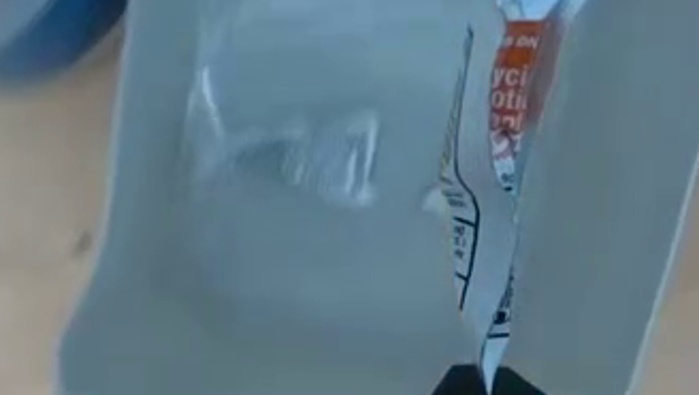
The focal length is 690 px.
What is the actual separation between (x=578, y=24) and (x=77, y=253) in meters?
0.179

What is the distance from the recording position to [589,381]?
0.557 feet

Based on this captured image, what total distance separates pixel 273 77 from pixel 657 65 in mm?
114

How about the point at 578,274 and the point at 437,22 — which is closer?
the point at 578,274

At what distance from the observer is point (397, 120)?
226 millimetres

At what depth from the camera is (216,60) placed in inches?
8.80

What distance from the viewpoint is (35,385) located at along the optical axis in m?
0.238

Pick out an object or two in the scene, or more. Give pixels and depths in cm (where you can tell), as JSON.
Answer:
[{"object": "pale grey tray", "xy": [365, 201], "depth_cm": 22.9}, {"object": "orange band", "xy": [514, 86]}]

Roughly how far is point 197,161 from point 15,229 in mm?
62

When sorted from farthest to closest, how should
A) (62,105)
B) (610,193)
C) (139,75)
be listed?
(62,105) > (139,75) > (610,193)

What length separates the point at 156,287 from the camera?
0.225 meters

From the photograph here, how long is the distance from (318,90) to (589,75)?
0.085m

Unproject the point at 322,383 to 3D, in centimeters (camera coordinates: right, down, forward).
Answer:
(-0.9, 6.5, 23.9)

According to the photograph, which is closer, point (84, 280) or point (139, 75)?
point (139, 75)

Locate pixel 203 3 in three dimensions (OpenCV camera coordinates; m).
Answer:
(-0.044, -0.058, 0.222)

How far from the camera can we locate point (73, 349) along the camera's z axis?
17.7 centimetres

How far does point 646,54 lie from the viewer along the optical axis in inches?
7.10

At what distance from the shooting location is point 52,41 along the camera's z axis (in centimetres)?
18.3
